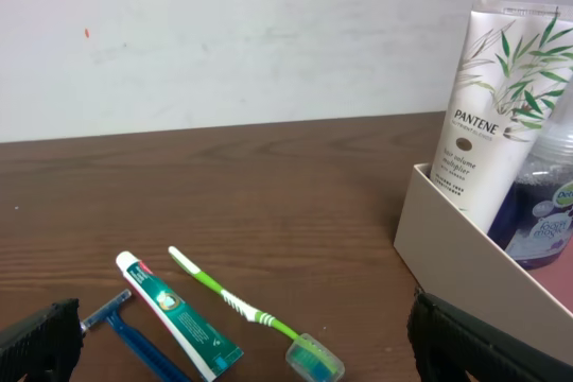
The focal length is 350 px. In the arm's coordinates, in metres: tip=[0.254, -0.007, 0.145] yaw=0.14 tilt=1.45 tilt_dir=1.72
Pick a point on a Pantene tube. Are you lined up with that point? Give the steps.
Pantene tube: pixel (517, 59)
Where the gripper would land if it went straight down: below the image
Gap right in the image: about 0.162 m
Gap up in the image: about 0.147 m
Image right, in the arm's axes = (cos(yaw), sin(yaw)) = (cos(0.14), sin(0.14)) = (0.990, 0.140)
Image up, in the arm's axes = (-sin(yaw), cos(yaw)) = (-0.140, 0.990)
Move = gap right * image right + gap up * image up = 0.162 * (0.990, 0.140) + 0.147 * (-0.140, 0.990) = (0.140, 0.168) m
Goal = tip + move = (0.254, -0.007) + (0.140, 0.168) = (0.394, 0.161) m
Distance to move = sqrt(0.140^2 + 0.168^2) = 0.219 m
Lined up (within 0.02 m)? 0.219 >= 0.02, so no
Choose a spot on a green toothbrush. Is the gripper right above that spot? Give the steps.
Green toothbrush: pixel (314, 362)
Where the gripper would land if it went straight down: below the image
Gap right in the image: about 0.049 m
Gap up in the image: about 0.072 m
Image right, in the arm's axes = (cos(yaw), sin(yaw)) = (cos(0.14), sin(0.14)) = (0.990, 0.140)
Image up, in the arm's axes = (-sin(yaw), cos(yaw)) = (-0.140, 0.990)
Move = gap right * image right + gap up * image up = 0.049 * (0.990, 0.140) + 0.072 * (-0.140, 0.990) = (0.038, 0.078) m
Goal = tip + move = (0.254, -0.007) + (0.038, 0.078) = (0.292, 0.071) m
Distance to move = sqrt(0.038^2 + 0.078^2) = 0.087 m
Lined up (within 0.02 m)? 0.087 >= 0.02, so no
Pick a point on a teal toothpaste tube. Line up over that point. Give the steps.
Teal toothpaste tube: pixel (212, 353)
Where the gripper would land if it went straight down: below the image
Gap right in the image: about -0.023 m
Gap up in the image: about 0.083 m
Image right, in the arm's axes = (cos(yaw), sin(yaw)) = (cos(0.14), sin(0.14)) = (0.990, 0.140)
Image up, in the arm's axes = (-sin(yaw), cos(yaw)) = (-0.140, 0.990)
Move = gap right * image right + gap up * image up = -0.023 * (0.990, 0.140) + 0.083 * (-0.140, 0.990) = (-0.034, 0.079) m
Goal = tip + move = (0.254, -0.007) + (-0.034, 0.079) = (0.220, 0.072) m
Distance to move = sqrt((-0.034)^2 + 0.079^2) = 0.086 m
Lined up already (within 0.02 m)? 0.086 >= 0.02, so no
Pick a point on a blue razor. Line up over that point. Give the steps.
Blue razor: pixel (152, 356)
Where the gripper would land if it went straight down: below the image
Gap right in the image: about -0.068 m
Gap up in the image: about 0.085 m
Image right, in the arm's axes = (cos(yaw), sin(yaw)) = (cos(0.14), sin(0.14)) = (0.990, 0.140)
Image up, in the arm's axes = (-sin(yaw), cos(yaw)) = (-0.140, 0.990)
Move = gap right * image right + gap up * image up = -0.068 * (0.990, 0.140) + 0.085 * (-0.140, 0.990) = (-0.079, 0.075) m
Goal = tip + move = (0.254, -0.007) + (-0.079, 0.075) = (0.175, 0.068) m
Distance to move = sqrt((-0.079)^2 + 0.075^2) = 0.109 m
Lined up already (within 0.02 m)? 0.109 >= 0.02, so no
